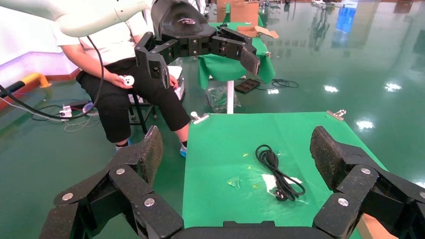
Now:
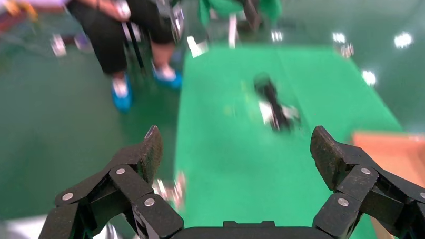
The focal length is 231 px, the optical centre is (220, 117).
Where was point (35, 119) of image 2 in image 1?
[35, 187]
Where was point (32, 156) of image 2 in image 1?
[27, 228]
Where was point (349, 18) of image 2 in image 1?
[337, 74]
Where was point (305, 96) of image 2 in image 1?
[305, 159]
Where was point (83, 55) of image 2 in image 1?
[89, 122]
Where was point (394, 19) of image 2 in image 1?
[379, 73]
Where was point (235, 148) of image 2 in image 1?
[239, 219]
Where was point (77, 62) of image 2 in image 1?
[82, 127]
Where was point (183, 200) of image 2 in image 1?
out of view
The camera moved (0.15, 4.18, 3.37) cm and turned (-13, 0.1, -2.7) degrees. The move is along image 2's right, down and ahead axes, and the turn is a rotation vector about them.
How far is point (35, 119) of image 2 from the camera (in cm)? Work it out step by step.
Same point in image 1: (35, 187)
Lens distortion: small
Without the rotation = (35, 187) rotated by (13, -0.1, 2.7) degrees = (39, 124)
Disparity in y = 124 − 119 = 5 px, too small to triangulate
Estimated depth ≈ 147.4 cm
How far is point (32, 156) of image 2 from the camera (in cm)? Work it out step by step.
Same point in image 1: (27, 228)
Lens distortion: small
Without the rotation = (27, 228) rotated by (13, -0.1, 2.7) degrees = (37, 161)
Disparity in x = 37 − 32 = 5 px, too small to triangulate
Estimated depth ≈ 128.4 cm
